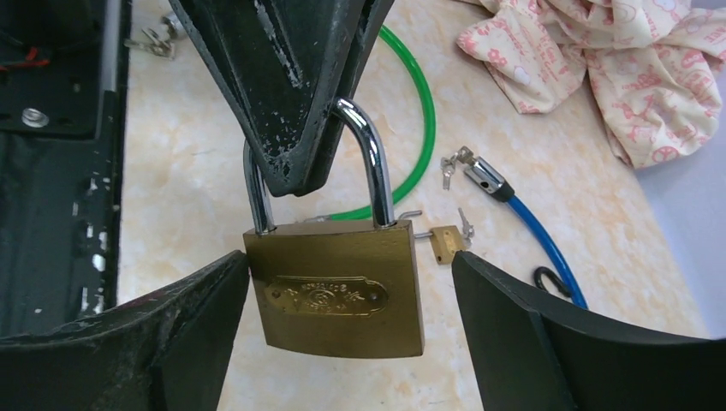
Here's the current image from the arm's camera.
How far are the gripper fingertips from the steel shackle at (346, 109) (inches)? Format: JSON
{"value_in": 2.4}

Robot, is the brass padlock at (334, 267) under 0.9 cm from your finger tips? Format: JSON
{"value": false}

